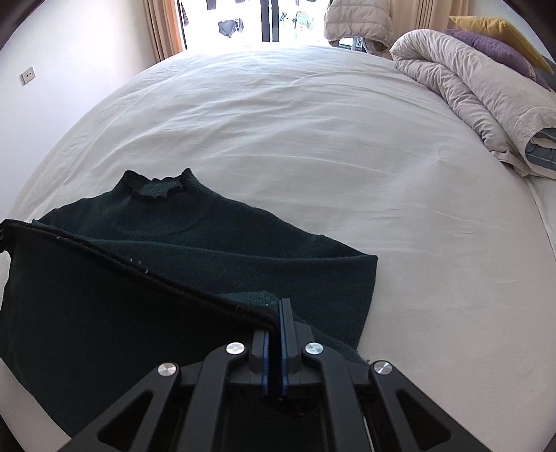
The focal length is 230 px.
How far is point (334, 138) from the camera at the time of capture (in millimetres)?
325

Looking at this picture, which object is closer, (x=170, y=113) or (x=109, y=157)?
(x=109, y=157)

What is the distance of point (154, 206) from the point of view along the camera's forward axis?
0.739ft

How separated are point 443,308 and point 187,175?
314mm

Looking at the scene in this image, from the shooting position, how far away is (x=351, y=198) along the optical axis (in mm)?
251

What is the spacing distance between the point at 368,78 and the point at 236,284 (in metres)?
0.73

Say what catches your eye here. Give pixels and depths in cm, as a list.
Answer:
- sweater (200, 244): 20.2 cm
- bed (309, 120): 35.3 cm

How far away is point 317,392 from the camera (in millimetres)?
60

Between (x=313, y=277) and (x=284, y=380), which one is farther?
(x=313, y=277)

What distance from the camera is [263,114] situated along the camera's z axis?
0.37 meters

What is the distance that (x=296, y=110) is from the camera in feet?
1.23

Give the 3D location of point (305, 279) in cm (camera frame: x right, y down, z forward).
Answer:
(2.3, 4.4, 18.0)

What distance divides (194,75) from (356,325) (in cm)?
76.5

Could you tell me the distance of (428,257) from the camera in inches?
8.12

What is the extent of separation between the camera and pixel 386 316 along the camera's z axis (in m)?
0.17

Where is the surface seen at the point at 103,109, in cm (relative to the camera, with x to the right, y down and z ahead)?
(-54.2, -38.8, 47.5)

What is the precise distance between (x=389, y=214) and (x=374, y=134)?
7.25 inches
